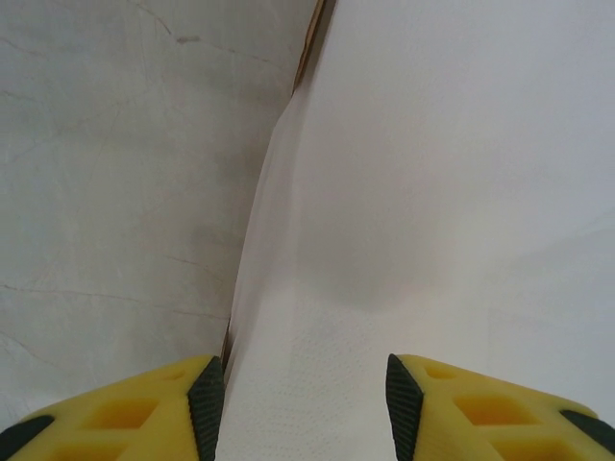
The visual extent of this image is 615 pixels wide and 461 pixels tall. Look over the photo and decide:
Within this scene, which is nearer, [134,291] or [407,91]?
[407,91]

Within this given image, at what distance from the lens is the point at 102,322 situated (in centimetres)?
15.2

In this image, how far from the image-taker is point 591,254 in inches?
4.35

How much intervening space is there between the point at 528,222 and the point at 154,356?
0.479ft

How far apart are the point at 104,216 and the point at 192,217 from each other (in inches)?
1.32

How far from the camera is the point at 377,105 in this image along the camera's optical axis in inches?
3.77

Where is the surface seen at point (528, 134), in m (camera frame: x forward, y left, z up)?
(0.103, -0.062, 0.027)

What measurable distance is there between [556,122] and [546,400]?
0.075 metres

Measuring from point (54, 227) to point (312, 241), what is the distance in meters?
0.108

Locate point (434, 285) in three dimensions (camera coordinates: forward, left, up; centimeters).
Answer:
(10.5, -3.7, -1.5)

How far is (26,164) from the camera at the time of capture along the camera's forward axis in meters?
0.140

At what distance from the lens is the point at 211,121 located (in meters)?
0.145

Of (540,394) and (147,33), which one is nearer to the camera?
(540,394)

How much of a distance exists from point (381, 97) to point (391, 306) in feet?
0.183

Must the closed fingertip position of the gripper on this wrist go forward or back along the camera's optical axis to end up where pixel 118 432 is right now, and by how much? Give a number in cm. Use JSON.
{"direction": "back", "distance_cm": 3.5}

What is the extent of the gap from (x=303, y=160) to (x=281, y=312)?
0.133 ft

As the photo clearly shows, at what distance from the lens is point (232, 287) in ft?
0.511

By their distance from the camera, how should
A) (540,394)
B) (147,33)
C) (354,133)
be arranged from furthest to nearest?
(147,33)
(354,133)
(540,394)

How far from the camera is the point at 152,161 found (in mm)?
145

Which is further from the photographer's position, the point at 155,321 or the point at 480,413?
the point at 155,321

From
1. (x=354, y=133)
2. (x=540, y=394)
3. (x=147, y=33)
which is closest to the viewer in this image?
(x=540, y=394)

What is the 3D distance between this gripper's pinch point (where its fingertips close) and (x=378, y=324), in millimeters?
25

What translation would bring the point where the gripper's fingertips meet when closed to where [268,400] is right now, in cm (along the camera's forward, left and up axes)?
(1.3, 1.0, -1.2)

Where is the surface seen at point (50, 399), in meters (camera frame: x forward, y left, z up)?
(0.154, 0.104, -0.069)

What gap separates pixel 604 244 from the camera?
11.0 cm

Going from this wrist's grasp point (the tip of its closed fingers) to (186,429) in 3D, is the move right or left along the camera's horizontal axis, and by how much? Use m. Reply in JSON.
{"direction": "left", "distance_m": 0.021}

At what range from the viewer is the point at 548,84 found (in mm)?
101
